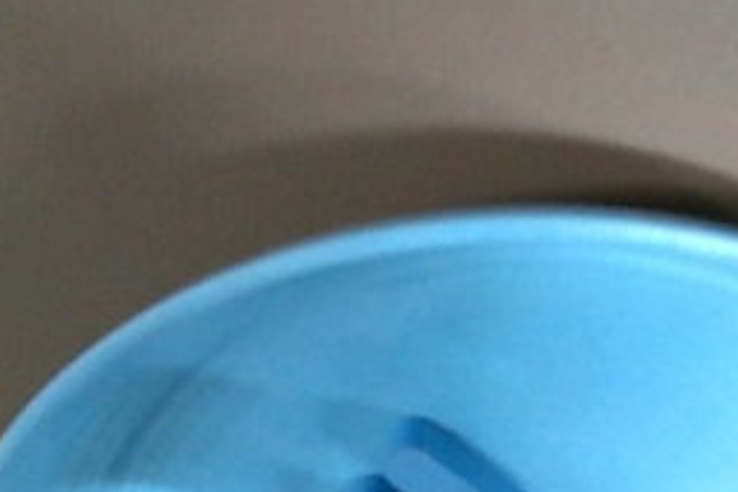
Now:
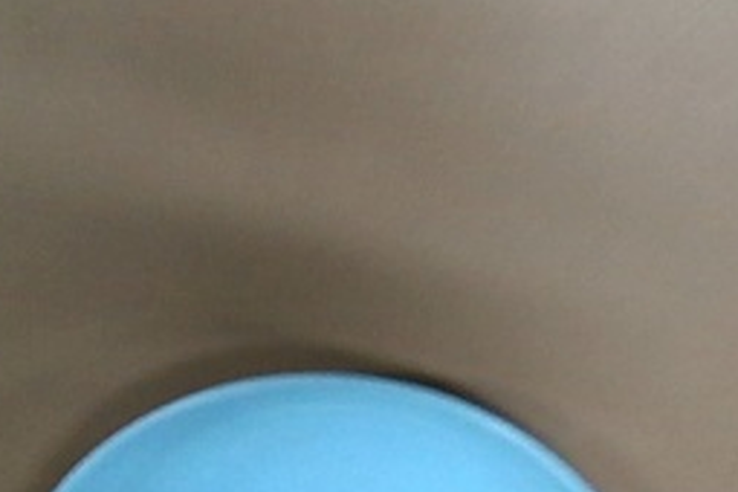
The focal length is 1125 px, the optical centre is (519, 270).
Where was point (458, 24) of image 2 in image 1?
out of view
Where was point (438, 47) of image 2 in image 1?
out of view
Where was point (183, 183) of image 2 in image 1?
out of view
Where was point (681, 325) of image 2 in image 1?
out of view
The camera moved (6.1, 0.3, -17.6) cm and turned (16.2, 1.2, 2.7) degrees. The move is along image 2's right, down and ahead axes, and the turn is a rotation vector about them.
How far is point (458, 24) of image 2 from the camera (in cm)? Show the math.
In image 1: out of view, so can't triangulate
Estimated depth: about 31.2 cm
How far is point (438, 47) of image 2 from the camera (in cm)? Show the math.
In image 1: out of view, so can't triangulate
Estimated depth: about 31.4 cm
